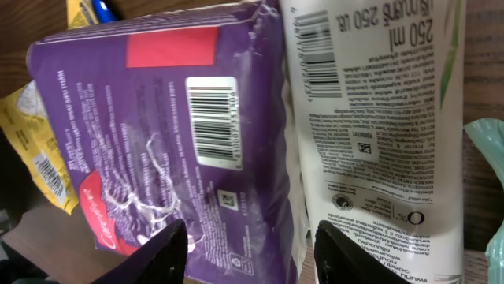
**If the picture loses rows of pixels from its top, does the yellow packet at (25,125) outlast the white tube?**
Yes

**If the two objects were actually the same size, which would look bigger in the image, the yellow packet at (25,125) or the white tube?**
The white tube

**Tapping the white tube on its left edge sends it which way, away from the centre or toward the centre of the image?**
Away from the centre

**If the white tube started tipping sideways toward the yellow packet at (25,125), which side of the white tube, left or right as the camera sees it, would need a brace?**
Left

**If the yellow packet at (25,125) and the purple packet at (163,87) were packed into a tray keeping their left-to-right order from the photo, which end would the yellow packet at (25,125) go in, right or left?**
Left

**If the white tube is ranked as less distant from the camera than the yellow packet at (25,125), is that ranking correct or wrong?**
Correct

